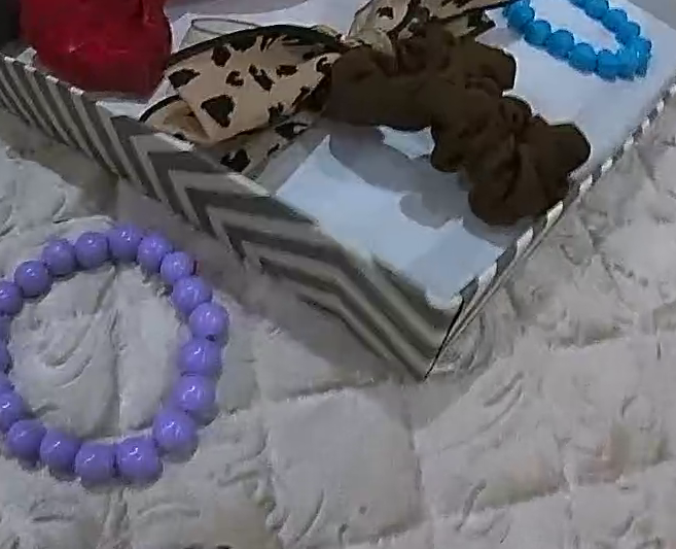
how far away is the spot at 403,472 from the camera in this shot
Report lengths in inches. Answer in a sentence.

The distance from the camera to the spot at 403,472 is 5.3 inches.

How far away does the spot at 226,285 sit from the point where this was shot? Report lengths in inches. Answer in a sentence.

From the viewpoint of this photo, the spot at 226,285 is 6.2 inches away.

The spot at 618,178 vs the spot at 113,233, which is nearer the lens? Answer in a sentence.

In this photo, of the spot at 618,178 and the spot at 113,233, the one closer to the camera is the spot at 113,233.

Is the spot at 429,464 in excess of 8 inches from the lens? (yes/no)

No.

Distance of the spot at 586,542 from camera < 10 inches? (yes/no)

Yes.

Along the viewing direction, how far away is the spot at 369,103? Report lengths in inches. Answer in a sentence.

The spot at 369,103 lies at roughly 6.6 inches from the camera.

